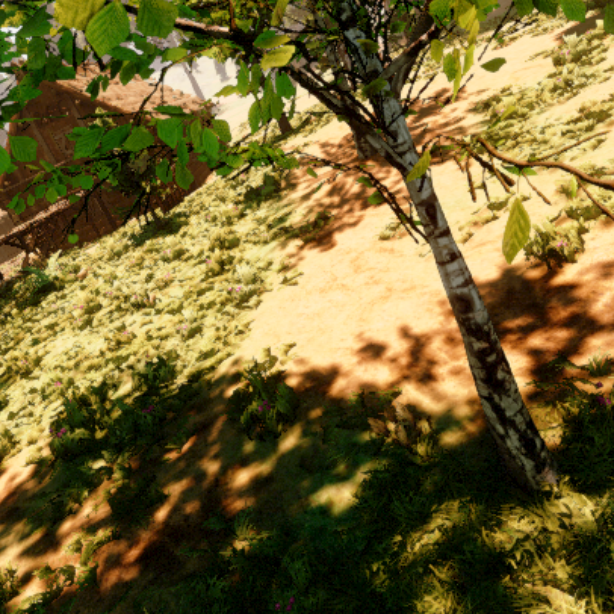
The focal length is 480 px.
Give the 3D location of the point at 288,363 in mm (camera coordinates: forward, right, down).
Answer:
(5884, -251, 643)

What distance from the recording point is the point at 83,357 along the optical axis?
27.0 ft

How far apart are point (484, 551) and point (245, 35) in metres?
3.01

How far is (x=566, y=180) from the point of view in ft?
20.2

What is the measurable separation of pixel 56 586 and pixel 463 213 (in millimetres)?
6480

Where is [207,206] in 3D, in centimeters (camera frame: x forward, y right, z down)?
(1322, -283, -287)

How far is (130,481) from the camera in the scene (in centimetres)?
506

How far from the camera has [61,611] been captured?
12.8 feet

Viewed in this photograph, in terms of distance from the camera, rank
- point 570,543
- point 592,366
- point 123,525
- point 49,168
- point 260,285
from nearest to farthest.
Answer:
point 49,168
point 570,543
point 592,366
point 123,525
point 260,285

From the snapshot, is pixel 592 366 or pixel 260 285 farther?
pixel 260 285

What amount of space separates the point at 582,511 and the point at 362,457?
162cm

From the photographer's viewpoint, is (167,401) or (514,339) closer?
(514,339)

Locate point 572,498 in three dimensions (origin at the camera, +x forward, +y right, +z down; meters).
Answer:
(3.20, 1.55, 1.10)

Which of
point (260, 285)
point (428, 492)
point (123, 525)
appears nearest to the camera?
point (428, 492)

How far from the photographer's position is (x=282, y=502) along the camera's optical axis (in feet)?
13.5

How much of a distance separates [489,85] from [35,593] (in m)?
12.2

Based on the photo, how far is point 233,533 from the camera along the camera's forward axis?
3985 millimetres

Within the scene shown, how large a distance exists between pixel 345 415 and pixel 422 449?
3.02ft

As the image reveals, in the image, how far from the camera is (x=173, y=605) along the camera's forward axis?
360 cm

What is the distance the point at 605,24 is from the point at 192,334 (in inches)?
275

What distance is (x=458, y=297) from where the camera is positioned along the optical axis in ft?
9.17

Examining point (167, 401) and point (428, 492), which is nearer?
point (428, 492)

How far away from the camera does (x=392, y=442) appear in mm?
4175
